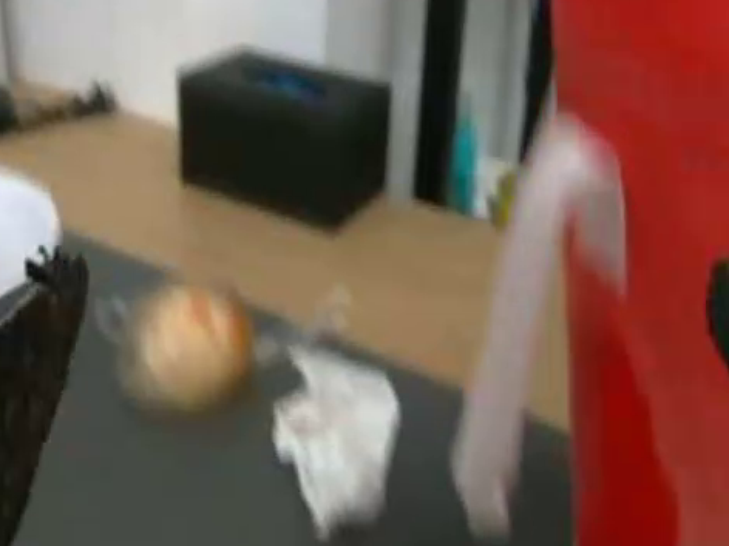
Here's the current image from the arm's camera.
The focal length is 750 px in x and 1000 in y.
- how far away is the point at (522, 11) from the camera in this shot
- Roughly 141.1 cm
- Distance of the point at (295, 281) from camera < 30 cm?
- No
- how far is it the point at (351, 437) to the point at (658, 508)
- Roughly 31.3 cm
- Please tell me the depth of the point at (553, 185) as seen from the camera.
- Roughly 18.4 cm
- Is the camera more than 30 cm away from the point at (589, 182)?
- No
